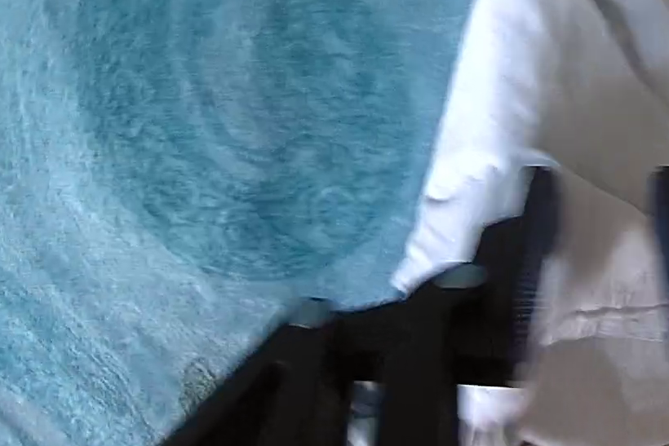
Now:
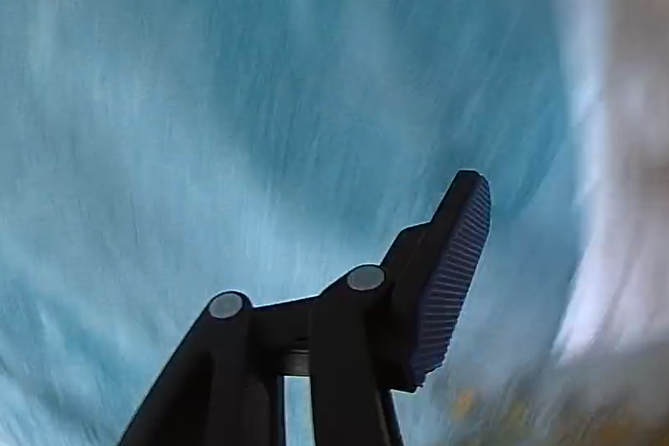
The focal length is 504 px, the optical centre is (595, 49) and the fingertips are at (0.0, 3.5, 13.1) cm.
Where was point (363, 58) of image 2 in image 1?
[221, 59]
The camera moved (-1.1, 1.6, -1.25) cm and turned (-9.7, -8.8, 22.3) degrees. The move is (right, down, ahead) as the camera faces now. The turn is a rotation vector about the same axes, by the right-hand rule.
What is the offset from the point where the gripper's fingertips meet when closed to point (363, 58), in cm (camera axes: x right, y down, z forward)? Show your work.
Same point in image 1: (221, 59)
Lens distortion: too large to triangulate
Depth by eye ≈ 13.6 cm
Right of the camera ≈ -6.8 cm
Down from the camera ≈ 0.3 cm
Offset = (right, down, depth) − fingertips = (-6.8, 0.3, 13.6) − (0.0, 3.5, 13.1) = (-6.8, -3.2, 0.5) cm
Between the fingers? no
